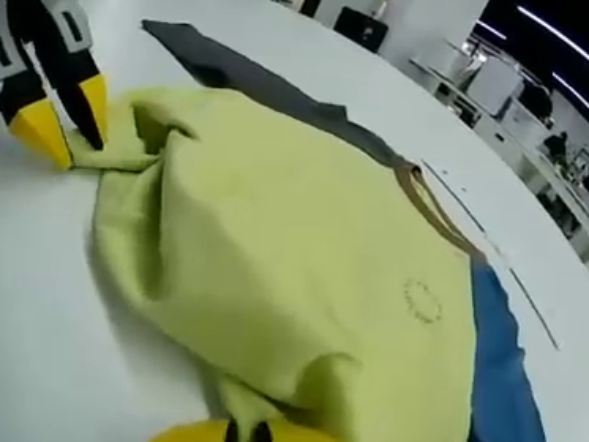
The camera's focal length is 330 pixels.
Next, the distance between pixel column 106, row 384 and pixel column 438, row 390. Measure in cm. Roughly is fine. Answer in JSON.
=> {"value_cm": 16}
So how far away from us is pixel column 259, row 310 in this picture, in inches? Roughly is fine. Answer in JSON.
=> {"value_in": 4}
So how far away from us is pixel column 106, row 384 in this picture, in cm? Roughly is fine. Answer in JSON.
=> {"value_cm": 10}
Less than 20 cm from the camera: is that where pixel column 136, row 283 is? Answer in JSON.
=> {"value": true}
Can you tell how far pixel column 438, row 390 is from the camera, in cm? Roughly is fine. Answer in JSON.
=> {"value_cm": 15}
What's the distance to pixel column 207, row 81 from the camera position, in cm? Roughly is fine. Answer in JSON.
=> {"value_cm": 32}
